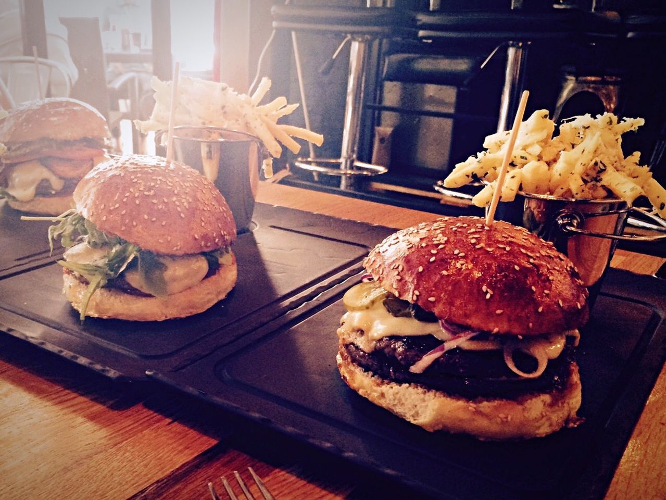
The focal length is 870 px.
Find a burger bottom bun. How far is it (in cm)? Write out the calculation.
Location: (469, 411)
Endpoints: (343, 379), (579, 419)
Apparent size = √((579 - 343)² + (419 - 379)²) = 239 px
Actual size ≈ 10.6 cm
Depth = focal length · actual size / apparent size = 870 · 10.6 / 239 = 38.6 cm
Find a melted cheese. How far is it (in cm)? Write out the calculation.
Location: (413, 326)
Endpoints: (341, 320), (577, 344)
Apparent size = √((577 - 341)² + (344 - 320)²) = 237 px
Actual size ≈ 11.0 cm
Depth = focal length · actual size / apparent size = 870 · 11.0 / 237 = 40.4 cm
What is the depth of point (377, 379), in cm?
40.3
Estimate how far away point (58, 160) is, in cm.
72.8
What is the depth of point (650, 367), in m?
0.44
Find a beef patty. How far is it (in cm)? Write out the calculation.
Location: (461, 369)
Endpoints: (347, 353), (567, 378)
Apparent size = √((567 - 347)² + (378 - 353)²) = 221 px
Actual size ≈ 10.0 cm
Depth = focal length · actual size / apparent size = 870 · 10.0 / 221 = 39.4 cm
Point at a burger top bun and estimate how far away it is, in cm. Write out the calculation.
Location: (481, 277)
Endpoints: (372, 251), (585, 301)
Apparent size = √((585 - 372)² + (301 - 251)²) = 219 px
Actual size ≈ 10.1 cm
Depth = focal length · actual size / apparent size = 870 · 10.1 / 219 = 40.1 cm
